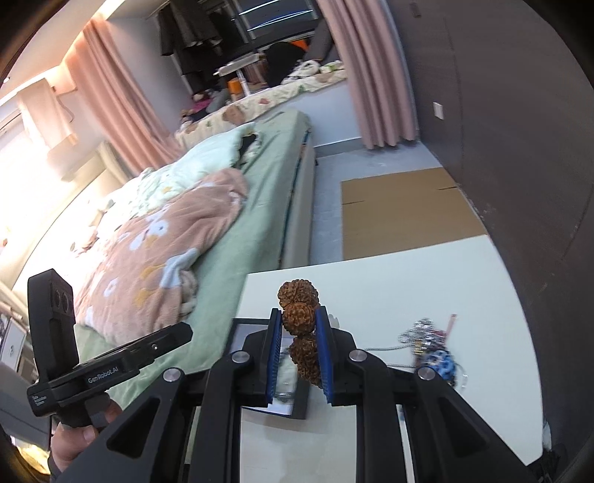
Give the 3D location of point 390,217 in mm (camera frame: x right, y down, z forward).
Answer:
(453, -179, 1028)

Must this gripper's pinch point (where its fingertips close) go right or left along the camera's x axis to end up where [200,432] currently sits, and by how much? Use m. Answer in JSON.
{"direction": "left", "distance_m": 0.027}

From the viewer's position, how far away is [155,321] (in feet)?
1.23

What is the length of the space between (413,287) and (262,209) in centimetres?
44.1

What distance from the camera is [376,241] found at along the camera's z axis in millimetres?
967

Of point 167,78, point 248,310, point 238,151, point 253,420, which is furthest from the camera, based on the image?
point 167,78

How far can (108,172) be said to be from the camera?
1681 millimetres

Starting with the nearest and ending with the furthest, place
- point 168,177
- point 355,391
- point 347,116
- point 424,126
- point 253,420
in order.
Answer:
1. point 355,391
2. point 253,420
3. point 168,177
4. point 424,126
5. point 347,116

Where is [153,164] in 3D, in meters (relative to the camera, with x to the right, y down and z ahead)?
(-1.382, -0.870, 1.762)

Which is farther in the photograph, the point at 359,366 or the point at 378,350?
the point at 378,350

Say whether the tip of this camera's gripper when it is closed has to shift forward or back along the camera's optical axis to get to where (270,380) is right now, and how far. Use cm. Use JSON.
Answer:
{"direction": "back", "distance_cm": 6.0}

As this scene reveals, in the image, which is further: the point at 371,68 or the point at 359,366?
the point at 371,68

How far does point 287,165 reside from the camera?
84.7cm

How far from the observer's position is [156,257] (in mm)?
469

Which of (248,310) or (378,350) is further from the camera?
(248,310)

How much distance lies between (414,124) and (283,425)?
1804mm

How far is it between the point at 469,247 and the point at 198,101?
2792mm

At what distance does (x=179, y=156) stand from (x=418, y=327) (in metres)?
2.12

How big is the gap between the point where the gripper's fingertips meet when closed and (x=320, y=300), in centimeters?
21.7

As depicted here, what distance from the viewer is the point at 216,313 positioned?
39.8 cm

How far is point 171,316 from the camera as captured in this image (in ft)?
1.26

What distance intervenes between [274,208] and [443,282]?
48.7cm

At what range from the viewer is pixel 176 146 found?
1695 millimetres

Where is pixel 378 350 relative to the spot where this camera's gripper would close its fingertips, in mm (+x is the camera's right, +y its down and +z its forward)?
(103, 86, 131)

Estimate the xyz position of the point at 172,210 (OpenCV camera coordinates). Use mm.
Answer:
(-353, -125, 576)

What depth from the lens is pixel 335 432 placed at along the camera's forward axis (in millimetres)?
206

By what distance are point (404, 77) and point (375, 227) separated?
1.10 metres
